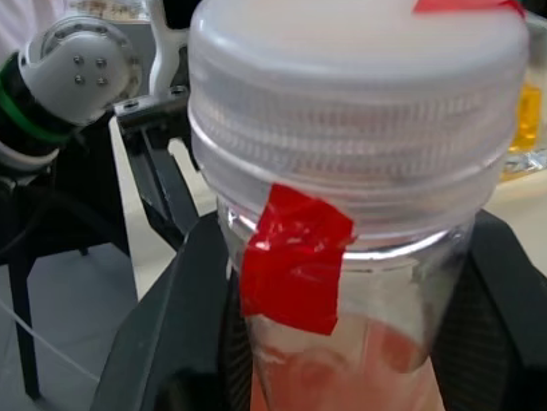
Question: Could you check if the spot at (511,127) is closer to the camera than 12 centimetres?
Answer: Yes.

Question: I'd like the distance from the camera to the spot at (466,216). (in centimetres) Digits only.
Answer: 6.2

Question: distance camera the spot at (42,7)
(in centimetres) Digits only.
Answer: 100.2

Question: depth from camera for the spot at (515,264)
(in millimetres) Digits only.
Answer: 67

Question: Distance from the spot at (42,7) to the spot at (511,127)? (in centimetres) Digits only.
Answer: 112.0

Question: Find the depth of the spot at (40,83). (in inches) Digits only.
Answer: 11.3

